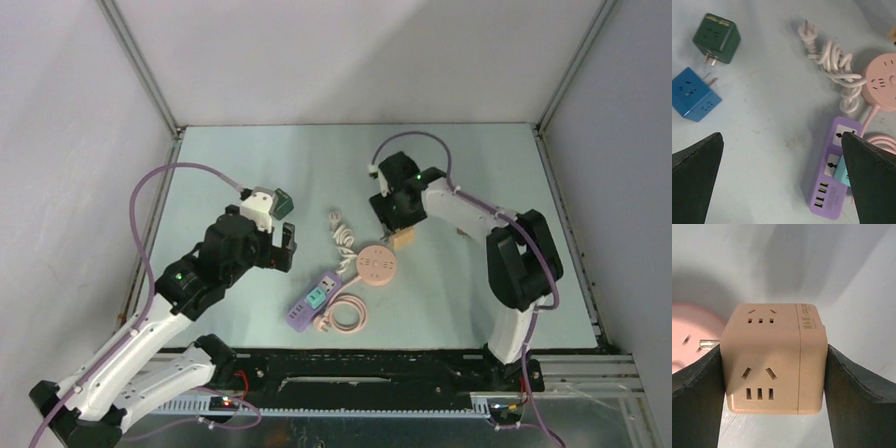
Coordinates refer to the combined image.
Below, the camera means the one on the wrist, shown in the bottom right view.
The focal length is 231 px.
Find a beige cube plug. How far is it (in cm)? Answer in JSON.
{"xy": [774, 357], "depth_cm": 12.4}
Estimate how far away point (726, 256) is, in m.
0.182
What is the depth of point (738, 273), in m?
0.189
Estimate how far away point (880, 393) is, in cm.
6.9
